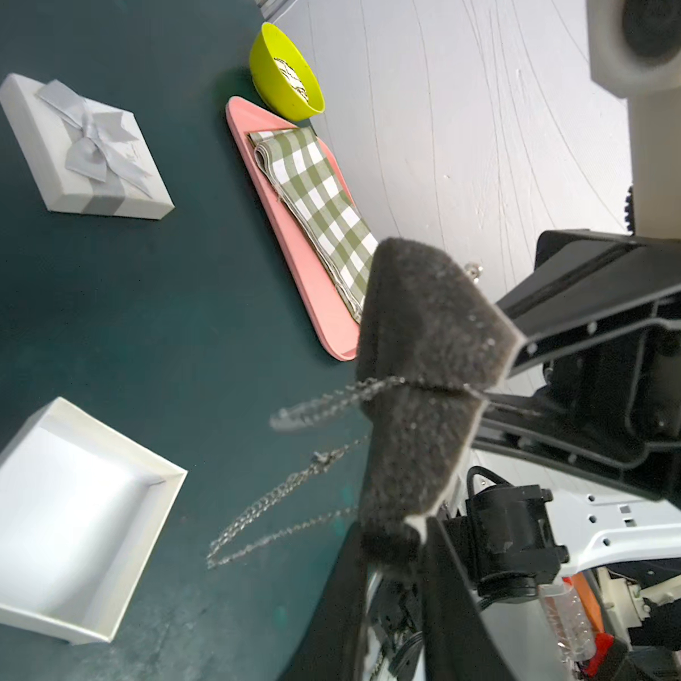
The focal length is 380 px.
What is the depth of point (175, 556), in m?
0.217
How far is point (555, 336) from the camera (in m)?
0.097
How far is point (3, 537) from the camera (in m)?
0.160
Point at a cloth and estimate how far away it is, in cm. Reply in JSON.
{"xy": [291, 159], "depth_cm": 47.5}
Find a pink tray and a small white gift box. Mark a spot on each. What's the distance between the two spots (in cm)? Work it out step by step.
Pink tray: at (337, 327), depth ≈ 44.7 cm
Small white gift box: at (79, 138), depth ≈ 23.6 cm
Offset in the image plane ≈ 16.8 cm
Depth offset = 44.7 − 23.6 = 21.1 cm
Total distance = √(offset in the image plane² + depth offset²) = √(16.8² + 21.1²) = 27.0 cm
